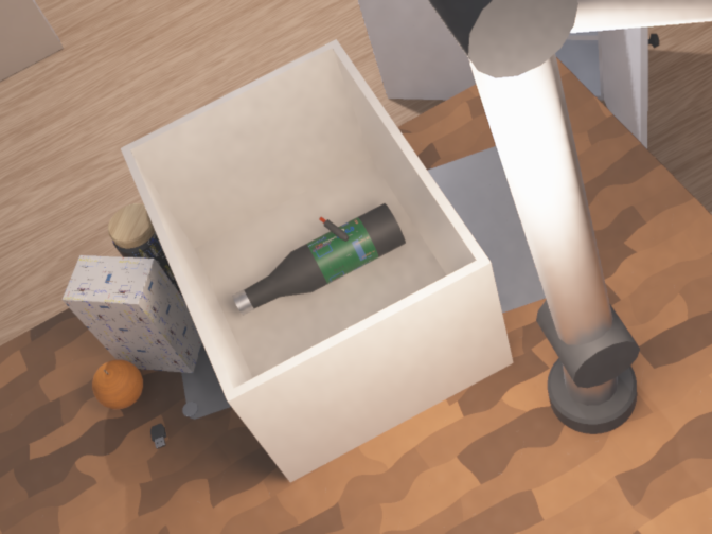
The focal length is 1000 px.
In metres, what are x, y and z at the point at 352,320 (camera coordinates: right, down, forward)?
(-0.005, 0.068, 1.283)

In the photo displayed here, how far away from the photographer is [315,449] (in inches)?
45.30

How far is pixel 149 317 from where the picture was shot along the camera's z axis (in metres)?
1.185

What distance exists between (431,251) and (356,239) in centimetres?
10.3

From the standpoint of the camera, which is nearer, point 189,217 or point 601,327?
point 601,327

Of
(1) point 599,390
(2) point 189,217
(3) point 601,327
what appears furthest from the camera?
(2) point 189,217

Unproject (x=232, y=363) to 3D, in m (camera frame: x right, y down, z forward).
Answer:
(-0.138, 0.108, 1.121)

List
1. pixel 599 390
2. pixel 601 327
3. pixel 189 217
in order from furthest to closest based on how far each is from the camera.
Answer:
pixel 189 217
pixel 599 390
pixel 601 327

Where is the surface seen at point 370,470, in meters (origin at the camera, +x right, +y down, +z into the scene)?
(0.017, 0.237, 1.167)

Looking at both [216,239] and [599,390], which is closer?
[599,390]

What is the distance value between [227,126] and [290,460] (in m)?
0.427

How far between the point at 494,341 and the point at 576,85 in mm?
462

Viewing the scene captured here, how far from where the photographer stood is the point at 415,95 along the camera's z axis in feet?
8.003

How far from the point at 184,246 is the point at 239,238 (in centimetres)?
12.8

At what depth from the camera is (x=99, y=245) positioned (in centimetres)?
243.3

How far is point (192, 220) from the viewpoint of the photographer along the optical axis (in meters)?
1.368

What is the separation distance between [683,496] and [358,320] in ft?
1.455

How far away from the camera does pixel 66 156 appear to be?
2631 mm

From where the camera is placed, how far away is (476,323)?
109.8 cm

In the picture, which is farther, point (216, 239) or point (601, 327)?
point (216, 239)

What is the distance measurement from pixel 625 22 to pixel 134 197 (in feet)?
6.443

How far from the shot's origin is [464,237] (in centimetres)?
104.7

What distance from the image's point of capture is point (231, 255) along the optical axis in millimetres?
1387
